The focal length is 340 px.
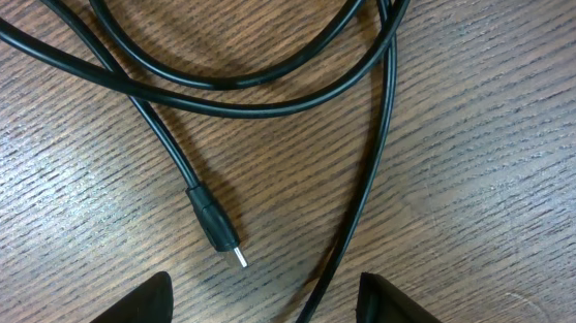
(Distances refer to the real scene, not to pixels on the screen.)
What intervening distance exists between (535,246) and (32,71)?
6.44 inches

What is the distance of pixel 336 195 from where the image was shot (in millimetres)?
104

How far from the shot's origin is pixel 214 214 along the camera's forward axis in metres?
0.098

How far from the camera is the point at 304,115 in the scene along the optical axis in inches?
3.88

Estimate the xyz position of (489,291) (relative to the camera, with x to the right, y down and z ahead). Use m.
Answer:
(0.068, 0.044, 0.116)

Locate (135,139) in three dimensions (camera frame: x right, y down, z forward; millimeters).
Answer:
(-45, -6, 96)

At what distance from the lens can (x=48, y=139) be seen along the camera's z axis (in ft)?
0.309

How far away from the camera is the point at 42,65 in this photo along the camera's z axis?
90mm

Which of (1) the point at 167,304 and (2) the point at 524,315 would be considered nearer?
(1) the point at 167,304

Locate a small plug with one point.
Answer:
(214, 227)

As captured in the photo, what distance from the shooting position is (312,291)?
0.110 metres

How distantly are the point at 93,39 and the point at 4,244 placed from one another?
0.071 m

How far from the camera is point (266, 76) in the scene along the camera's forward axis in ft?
0.301

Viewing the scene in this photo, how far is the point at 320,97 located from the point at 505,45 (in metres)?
0.056

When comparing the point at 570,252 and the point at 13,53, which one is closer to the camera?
the point at 13,53

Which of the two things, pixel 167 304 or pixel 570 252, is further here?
pixel 570 252

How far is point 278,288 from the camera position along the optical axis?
11.0 cm
